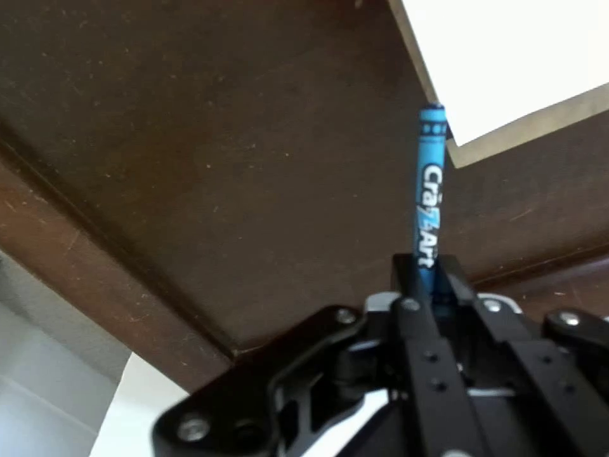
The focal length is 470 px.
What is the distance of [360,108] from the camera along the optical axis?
22.4cm

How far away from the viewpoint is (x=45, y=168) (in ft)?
0.850

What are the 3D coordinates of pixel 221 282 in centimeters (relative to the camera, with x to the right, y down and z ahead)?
(-5.5, 3.6, 31.3)

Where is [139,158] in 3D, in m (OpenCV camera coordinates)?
(-0.086, -0.037, 0.251)

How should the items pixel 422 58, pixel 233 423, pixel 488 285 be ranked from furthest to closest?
pixel 488 285 → pixel 422 58 → pixel 233 423

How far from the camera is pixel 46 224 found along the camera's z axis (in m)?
0.262

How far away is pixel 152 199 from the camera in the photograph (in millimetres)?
269

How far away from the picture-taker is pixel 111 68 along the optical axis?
220mm

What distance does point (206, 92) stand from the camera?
8.82 inches

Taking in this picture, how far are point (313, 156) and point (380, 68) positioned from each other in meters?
0.057

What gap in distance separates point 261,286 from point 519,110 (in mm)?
192

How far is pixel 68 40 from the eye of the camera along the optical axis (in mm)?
213

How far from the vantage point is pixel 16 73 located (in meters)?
0.225

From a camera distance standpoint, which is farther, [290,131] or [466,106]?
[290,131]

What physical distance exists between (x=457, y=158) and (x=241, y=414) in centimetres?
16.7

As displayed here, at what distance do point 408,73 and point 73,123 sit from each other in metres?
0.166

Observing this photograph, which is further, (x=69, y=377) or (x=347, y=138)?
(x=69, y=377)

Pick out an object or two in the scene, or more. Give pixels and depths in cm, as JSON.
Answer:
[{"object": "blue marker", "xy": [429, 190], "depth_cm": 14.8}, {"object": "paper", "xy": [518, 58], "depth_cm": 18.1}]
